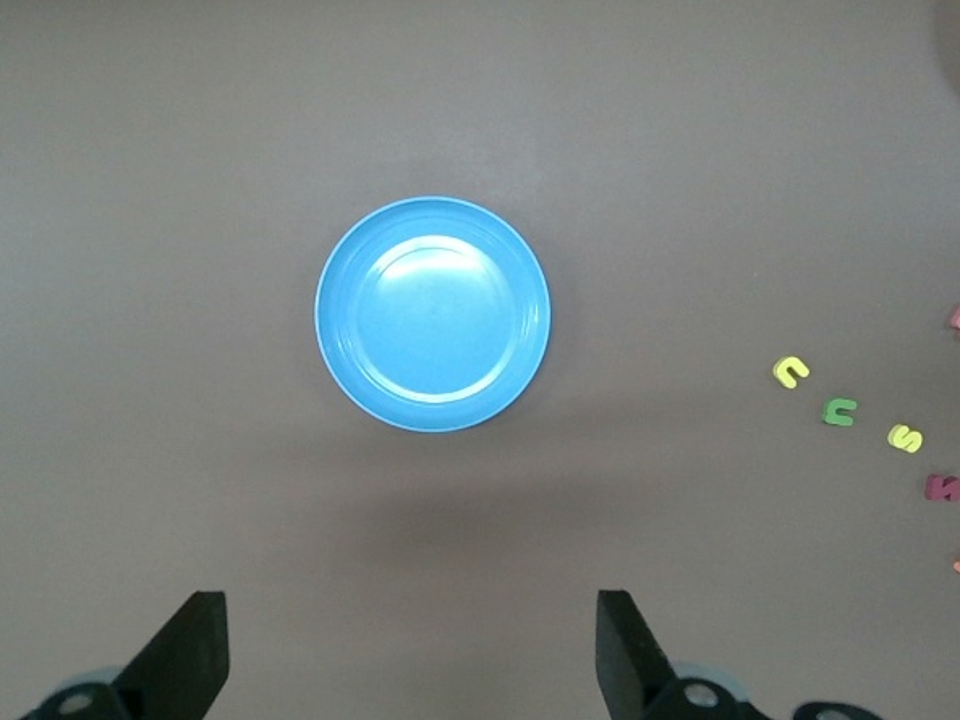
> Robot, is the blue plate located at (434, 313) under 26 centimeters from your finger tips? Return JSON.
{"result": false}
